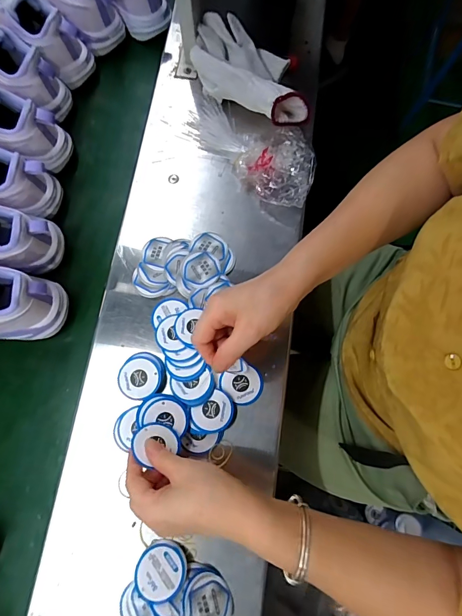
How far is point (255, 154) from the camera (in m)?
0.480
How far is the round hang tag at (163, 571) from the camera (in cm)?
37.4
